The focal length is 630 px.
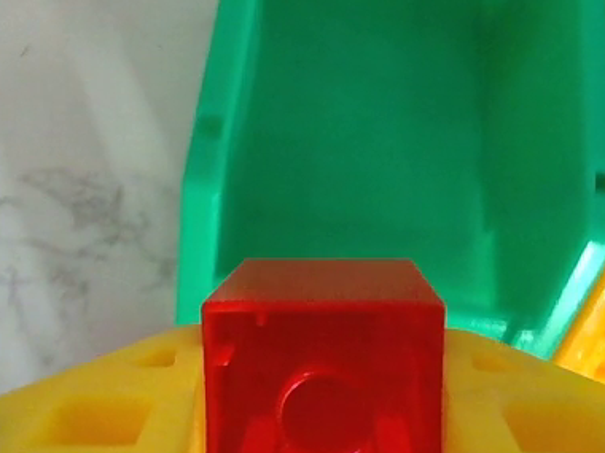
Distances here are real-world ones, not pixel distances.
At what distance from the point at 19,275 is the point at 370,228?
13.0 centimetres

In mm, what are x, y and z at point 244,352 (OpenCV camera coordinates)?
(-7, 16, 83)

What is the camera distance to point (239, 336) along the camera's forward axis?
0.083 metres

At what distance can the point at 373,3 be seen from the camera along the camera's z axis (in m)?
0.263

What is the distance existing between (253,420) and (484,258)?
0.582ft

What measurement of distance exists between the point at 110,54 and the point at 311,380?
20.0cm

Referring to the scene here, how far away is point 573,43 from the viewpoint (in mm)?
192

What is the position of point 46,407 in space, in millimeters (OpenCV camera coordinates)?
(-29, 20, 73)

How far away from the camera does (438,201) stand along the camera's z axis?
0.250m

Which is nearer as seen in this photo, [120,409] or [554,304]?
[120,409]

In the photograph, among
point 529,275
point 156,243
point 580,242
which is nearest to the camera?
point 580,242

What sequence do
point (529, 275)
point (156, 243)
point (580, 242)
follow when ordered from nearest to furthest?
point (580, 242) < point (529, 275) < point (156, 243)

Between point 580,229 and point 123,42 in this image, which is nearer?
point 580,229

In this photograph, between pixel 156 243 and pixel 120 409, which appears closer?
pixel 120 409

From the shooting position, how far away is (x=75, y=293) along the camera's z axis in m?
0.228

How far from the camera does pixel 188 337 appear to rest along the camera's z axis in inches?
3.50

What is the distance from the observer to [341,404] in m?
0.083

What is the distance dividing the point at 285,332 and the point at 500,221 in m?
0.170

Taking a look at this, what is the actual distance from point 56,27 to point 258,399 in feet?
0.694

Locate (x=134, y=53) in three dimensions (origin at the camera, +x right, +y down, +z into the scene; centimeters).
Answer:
(-6.8, -7.0, 24.7)

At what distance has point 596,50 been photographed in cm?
18.5

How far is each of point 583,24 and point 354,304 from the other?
15.2 cm

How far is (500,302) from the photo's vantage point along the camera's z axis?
0.227m
